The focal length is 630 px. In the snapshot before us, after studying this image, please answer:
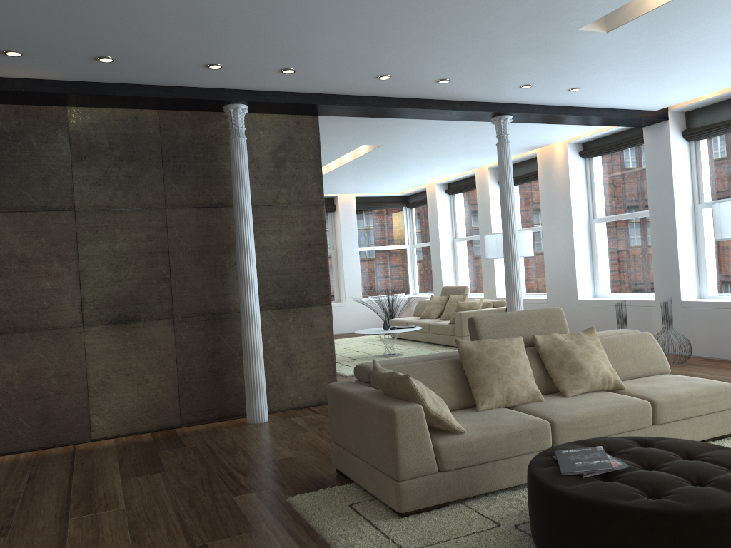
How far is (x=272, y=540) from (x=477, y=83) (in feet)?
14.7

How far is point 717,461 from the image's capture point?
110 inches

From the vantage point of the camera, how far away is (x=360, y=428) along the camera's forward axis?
3.63 meters

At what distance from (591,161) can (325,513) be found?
25.0 feet

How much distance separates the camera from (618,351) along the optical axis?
182 inches

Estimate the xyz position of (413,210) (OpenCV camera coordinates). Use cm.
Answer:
(112, -146, 1465)

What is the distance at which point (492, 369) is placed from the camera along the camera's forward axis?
4001 millimetres

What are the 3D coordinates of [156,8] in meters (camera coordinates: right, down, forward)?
(-1.28, -1.62, 3.88)

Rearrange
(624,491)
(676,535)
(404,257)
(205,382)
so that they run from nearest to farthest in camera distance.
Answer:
(676,535) < (624,491) < (205,382) < (404,257)

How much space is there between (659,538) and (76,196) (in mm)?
5041

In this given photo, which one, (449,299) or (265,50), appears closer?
(265,50)

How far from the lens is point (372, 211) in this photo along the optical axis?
14445 mm

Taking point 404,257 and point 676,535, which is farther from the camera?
point 404,257

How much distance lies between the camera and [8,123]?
528 cm

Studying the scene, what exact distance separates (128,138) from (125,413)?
2.45 metres

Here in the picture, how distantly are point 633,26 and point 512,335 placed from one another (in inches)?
99.2

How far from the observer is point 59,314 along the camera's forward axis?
5.39 metres

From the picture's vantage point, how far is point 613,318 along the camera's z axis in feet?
28.7

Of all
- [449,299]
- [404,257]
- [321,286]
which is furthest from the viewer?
[404,257]

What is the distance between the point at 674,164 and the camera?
7747 millimetres

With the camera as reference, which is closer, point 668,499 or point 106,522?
point 668,499

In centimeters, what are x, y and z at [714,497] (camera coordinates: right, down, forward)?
(131, 84, 238)

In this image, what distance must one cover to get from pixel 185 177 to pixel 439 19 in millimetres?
2759
